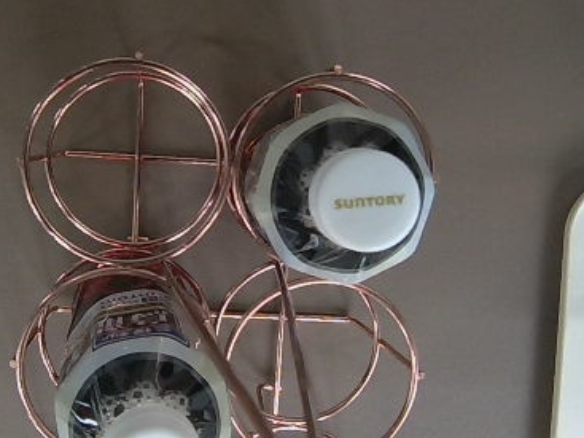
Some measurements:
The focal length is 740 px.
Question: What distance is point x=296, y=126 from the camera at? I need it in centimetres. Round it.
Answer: Around 28 centimetres

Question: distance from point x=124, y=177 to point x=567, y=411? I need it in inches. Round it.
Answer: Around 12 inches

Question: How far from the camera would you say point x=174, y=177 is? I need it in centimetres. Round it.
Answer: Around 42 centimetres

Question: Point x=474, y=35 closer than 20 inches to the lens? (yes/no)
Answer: Yes

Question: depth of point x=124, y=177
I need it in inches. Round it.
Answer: Around 16 inches

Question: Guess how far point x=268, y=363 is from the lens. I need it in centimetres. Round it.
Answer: Around 44 centimetres

